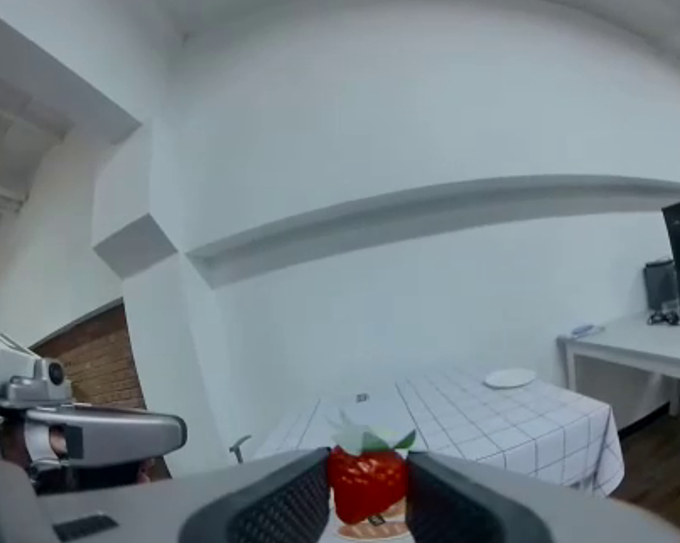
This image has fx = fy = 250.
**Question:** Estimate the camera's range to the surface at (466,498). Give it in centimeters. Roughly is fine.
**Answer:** 5 cm

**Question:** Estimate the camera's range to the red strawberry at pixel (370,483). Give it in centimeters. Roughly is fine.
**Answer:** 8 cm

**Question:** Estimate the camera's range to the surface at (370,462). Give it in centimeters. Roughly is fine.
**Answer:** 8 cm

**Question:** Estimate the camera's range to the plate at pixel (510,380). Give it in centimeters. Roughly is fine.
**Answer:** 60 cm

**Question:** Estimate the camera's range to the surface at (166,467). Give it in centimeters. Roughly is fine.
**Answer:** 93 cm

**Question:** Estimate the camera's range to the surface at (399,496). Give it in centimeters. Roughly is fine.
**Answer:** 8 cm

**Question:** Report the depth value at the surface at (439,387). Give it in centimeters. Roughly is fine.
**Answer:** 72 cm

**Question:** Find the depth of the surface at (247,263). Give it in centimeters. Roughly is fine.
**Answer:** 118 cm

